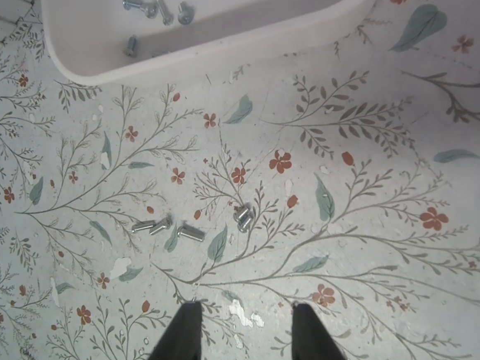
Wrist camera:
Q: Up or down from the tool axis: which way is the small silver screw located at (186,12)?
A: up
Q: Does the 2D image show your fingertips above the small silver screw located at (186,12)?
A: no
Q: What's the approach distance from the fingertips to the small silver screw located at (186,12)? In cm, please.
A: approx. 19.7 centimeters
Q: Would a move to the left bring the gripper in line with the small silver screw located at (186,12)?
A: yes
